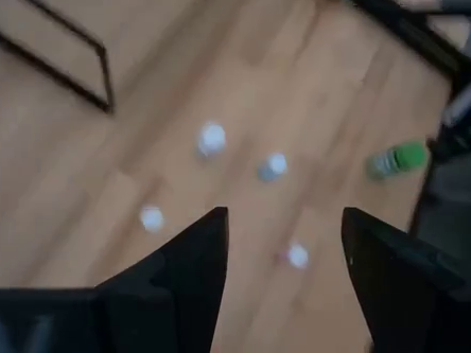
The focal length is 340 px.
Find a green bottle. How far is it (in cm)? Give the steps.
Location: (402, 158)
Opposite edges: (368, 168), (426, 151)
Apparent size = √((426 − 368)² + (168 − 151)²) = 60 px
Real size ≈ 9.8 cm
Depth = focal length × real size ÷ apparent size = 340 × 9.8 ÷ 60 = 55.5 cm
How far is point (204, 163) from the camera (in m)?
0.521
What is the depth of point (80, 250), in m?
0.438
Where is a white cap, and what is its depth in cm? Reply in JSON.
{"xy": [151, 213], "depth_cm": 41.9}
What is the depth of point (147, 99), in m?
0.515
